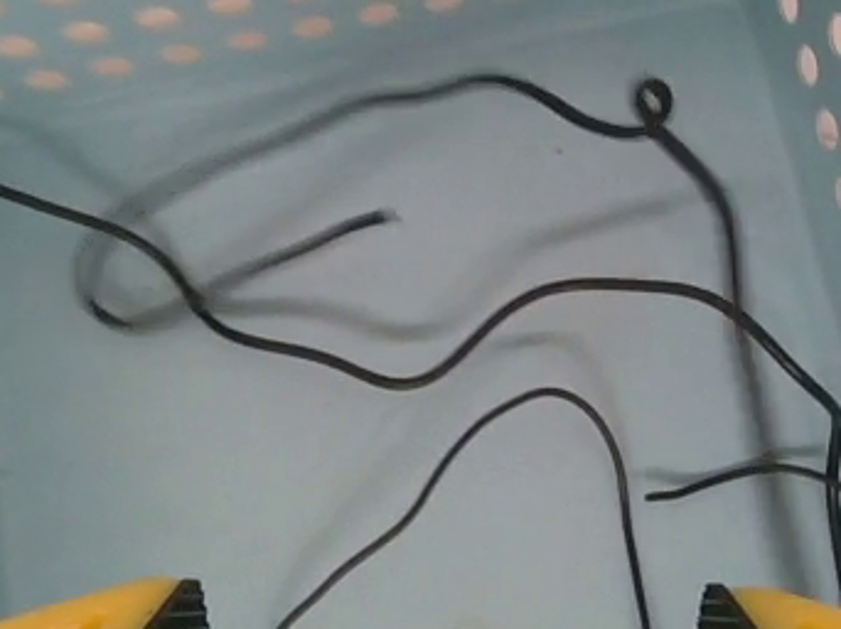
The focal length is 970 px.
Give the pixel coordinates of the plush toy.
can't see any plush toy
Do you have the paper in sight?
no
